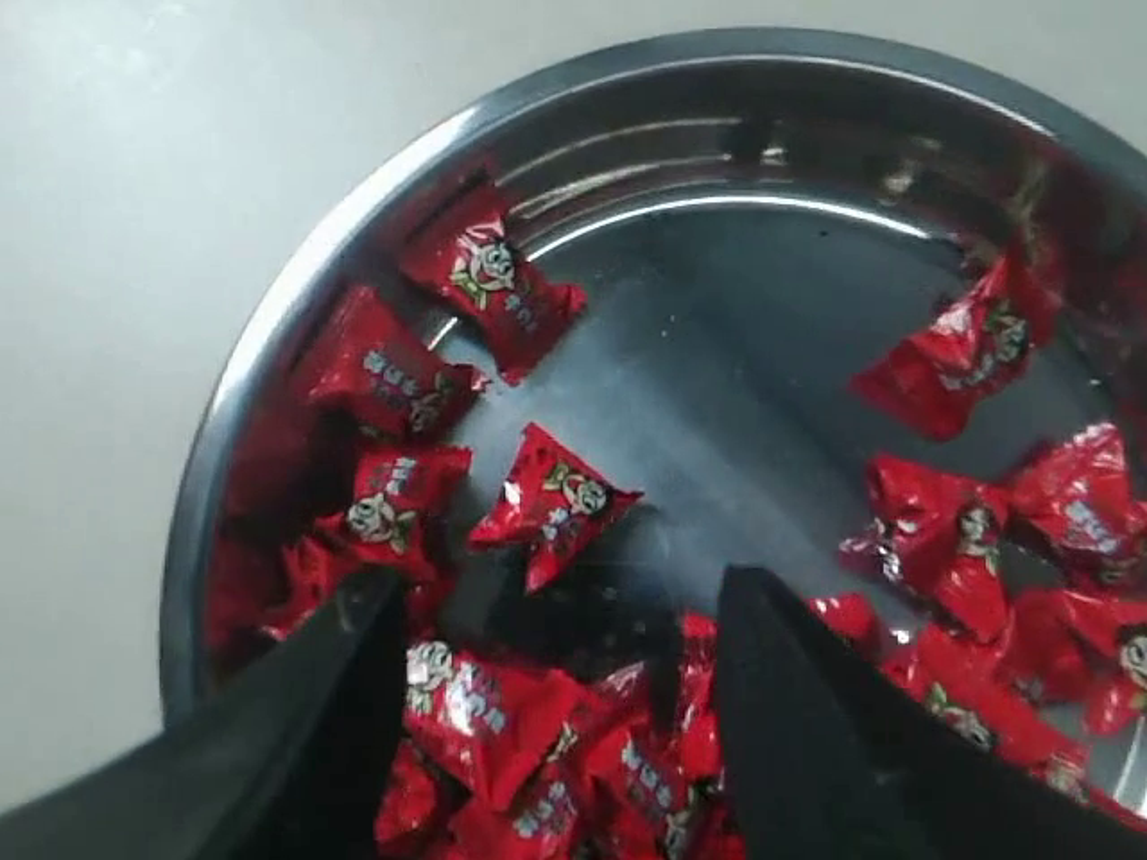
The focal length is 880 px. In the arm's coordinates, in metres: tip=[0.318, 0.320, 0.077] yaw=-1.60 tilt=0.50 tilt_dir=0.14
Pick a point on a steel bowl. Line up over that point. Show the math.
Steel bowl: pixel (753, 106)
Where the gripper would land: (593, 579)
Gap right in the image ≈ 0.034 m
Gap up in the image ≈ 0.106 m
Image right, in the arm's axes = (cos(yaw), sin(yaw)) = (cos(-1.60), sin(-1.60)) = (-0.029, -1.000)
Image up, in the arm's axes = (-sin(yaw), cos(yaw)) = (1.000, -0.029)
Move = gap right * image right + gap up * image up = 0.034 * (-0.029, -1.000) + 0.106 * (1.000, -0.029) = (0.105, -0.037) m
Target = tip + move = (0.318, 0.320) + (0.105, -0.037) = (0.423, 0.283) m
Length of the move = sqrt(0.105^2 + (-0.037)^2) = 0.111 m
Lined up to begin with (within 0.02 m)? 0.111 >= 0.02, so no
